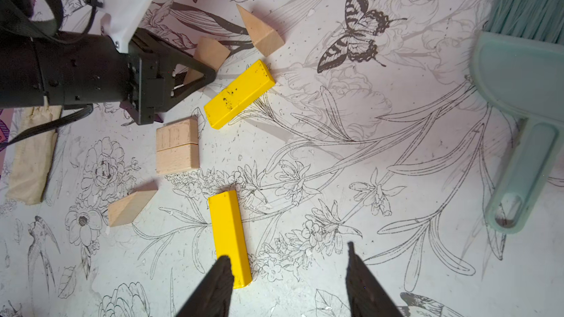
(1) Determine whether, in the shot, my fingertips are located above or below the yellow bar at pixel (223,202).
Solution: In the shot, the fingertips are below the yellow bar at pixel (223,202).
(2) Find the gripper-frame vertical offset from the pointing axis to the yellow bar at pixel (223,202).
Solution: The up/down move of the end effector in its own frame that lines it up with the yellow bar at pixel (223,202) is 3.3 inches down.
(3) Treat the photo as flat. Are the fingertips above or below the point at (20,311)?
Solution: The fingertips appear above the point at (20,311) in the photo.
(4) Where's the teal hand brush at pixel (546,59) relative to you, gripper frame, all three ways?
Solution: 7.5 inches to the right, 2.4 inches up and 4.5 inches forward in the hand's frame.
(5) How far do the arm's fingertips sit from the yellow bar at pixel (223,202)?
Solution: It measures 6.8 inches.
